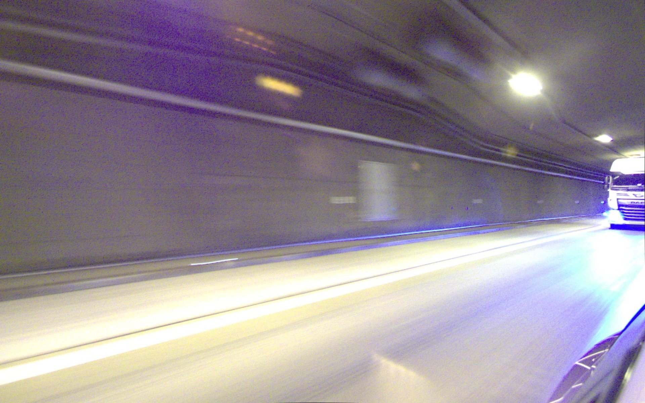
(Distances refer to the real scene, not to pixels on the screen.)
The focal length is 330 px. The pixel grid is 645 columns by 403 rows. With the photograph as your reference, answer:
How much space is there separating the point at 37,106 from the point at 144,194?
2.27 meters

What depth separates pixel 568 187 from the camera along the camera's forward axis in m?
28.3

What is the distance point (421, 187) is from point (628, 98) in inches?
310

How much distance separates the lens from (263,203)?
8.96 metres

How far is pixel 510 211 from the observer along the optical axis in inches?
800

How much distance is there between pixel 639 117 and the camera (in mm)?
14526

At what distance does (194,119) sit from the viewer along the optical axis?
25.6 feet

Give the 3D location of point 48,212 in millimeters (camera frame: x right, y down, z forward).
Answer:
(-4831, 259, 5963)

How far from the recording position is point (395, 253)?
9111 mm

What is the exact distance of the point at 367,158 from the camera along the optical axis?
38.9 feet

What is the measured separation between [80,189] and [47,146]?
0.88m

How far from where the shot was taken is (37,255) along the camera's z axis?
584cm

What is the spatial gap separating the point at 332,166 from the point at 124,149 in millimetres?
5886

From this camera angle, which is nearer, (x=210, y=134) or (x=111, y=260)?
(x=111, y=260)

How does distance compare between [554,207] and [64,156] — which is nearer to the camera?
[64,156]

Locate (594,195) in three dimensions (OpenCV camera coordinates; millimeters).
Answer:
(28034, -207, 33845)

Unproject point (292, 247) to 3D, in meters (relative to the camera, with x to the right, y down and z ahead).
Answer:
(-0.70, 1.31, 9.05)

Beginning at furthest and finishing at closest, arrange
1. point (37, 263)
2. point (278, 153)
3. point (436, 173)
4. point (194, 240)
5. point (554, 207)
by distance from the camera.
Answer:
point (554, 207), point (436, 173), point (278, 153), point (194, 240), point (37, 263)

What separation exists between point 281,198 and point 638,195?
64.3 ft

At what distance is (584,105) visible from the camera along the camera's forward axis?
511 inches

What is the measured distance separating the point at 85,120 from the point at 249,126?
3563mm

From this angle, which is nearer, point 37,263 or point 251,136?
point 37,263

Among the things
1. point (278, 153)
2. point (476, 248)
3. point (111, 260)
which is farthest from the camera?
point (476, 248)
